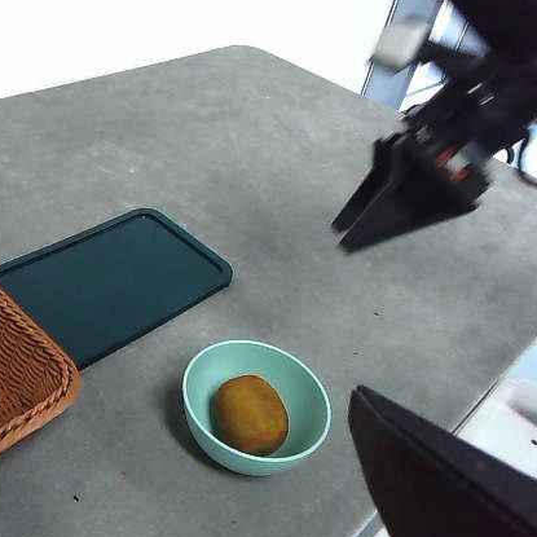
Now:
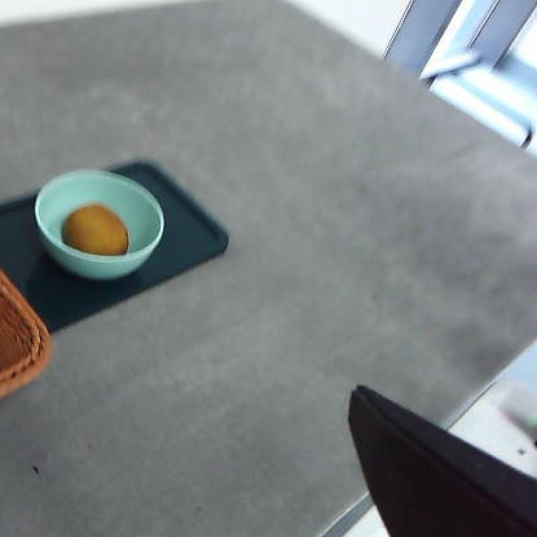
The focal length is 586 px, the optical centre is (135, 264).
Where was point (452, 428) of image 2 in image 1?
[460, 428]
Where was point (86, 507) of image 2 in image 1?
[126, 529]
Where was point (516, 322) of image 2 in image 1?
[514, 324]
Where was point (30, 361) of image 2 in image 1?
[61, 393]
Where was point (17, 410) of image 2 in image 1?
[52, 445]
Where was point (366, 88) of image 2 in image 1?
[345, 124]
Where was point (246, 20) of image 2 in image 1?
[225, 74]
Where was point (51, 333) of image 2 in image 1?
[77, 368]
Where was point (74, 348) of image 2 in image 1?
[99, 383]
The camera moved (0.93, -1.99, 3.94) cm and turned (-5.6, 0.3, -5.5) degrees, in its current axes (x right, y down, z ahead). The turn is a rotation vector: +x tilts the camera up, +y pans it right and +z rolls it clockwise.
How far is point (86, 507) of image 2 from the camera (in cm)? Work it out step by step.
Same point in image 1: (126, 529)
Lens distortion: small
Corrected for the turn = (126, 529) rotated by (5.6, -0.3, 5.5) degrees = (102, 461)
Shift in y = 461 - 507 = -46 px
Pixels from centre = 461 - 264 = 197 px
Depth = (focal length × move down - pixels from centre × move ahead) / shift = (586 × (-1.99) - 197 × 3.94) / (-46) = (-1166.14 - 776.18) / (-46) = -1942.32 / (-46) = 42.2 cm
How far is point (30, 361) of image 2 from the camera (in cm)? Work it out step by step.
Same point in image 1: (61, 393)
Lens distortion: small
Corrected for the turn = (61, 393) rotated by (5.6, -0.3, 5.5) degrees = (50, 327)
Shift in y = 327 - 361 = -34 px
Pixels from centre = 327 - 264 = 63 px
Depth = (focal length × move down - pixels from centre × move ahead) / shift = (586 × (-1.99) - 63 × 3.94) / (-34) = (-1166.14 - 248.22) / (-34) = -1414.36 / (-34) = 41.6 cm
